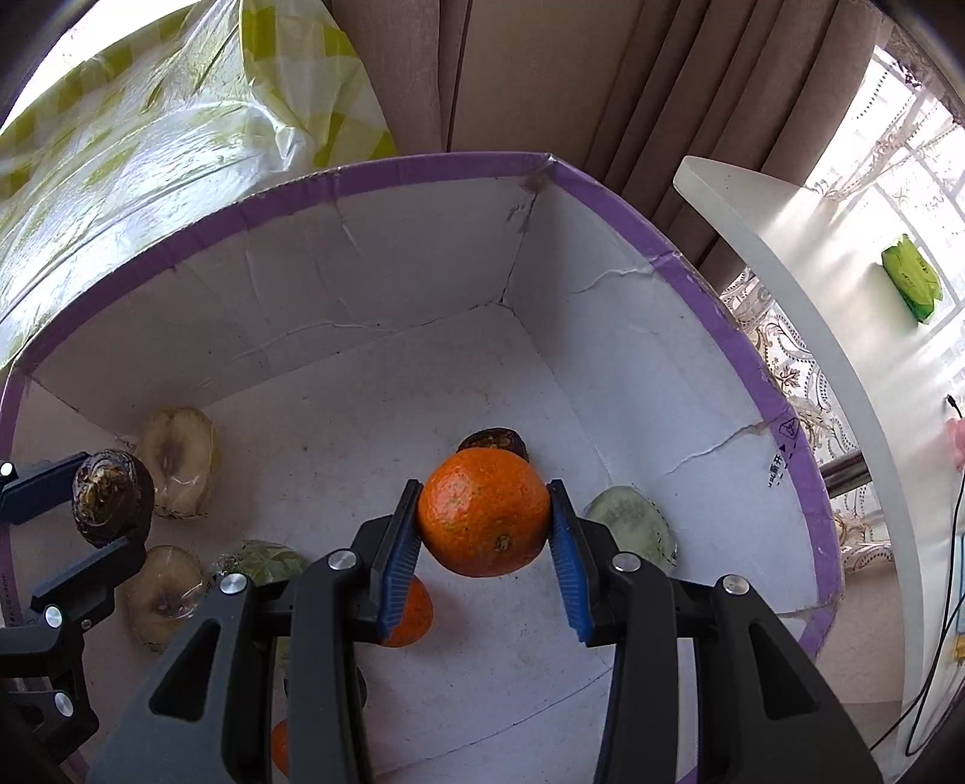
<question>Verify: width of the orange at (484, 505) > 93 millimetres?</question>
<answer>no</answer>
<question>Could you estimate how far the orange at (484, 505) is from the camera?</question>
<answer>0.097 metres</answer>
